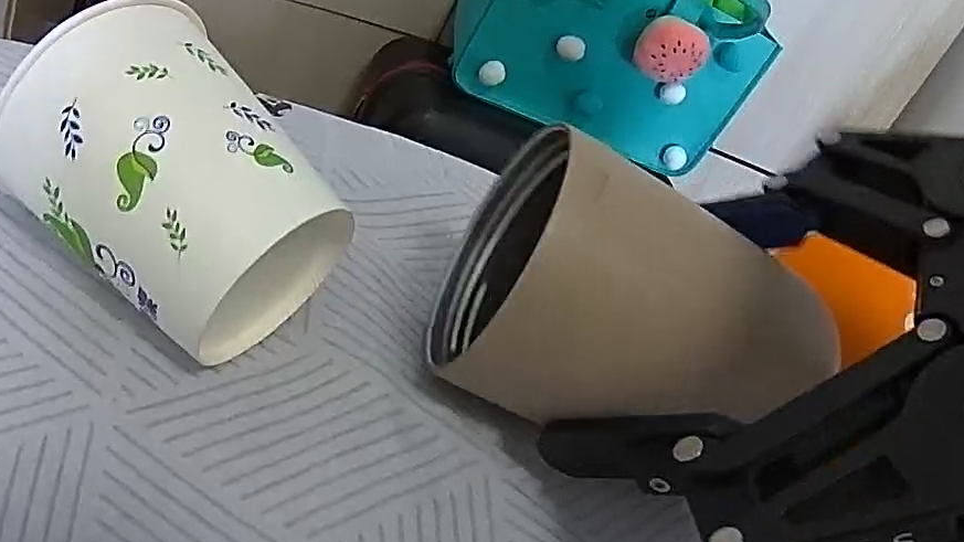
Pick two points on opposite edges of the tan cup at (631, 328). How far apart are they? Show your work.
Physical size ≈ 6.5 cm
Edge pixels: (575, 419), (706, 210)
Size in pixels = √((706 − 575)² + (419 − 210)²) = 247 px
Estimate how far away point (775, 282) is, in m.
0.216
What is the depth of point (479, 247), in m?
0.222
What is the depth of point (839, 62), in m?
1.015
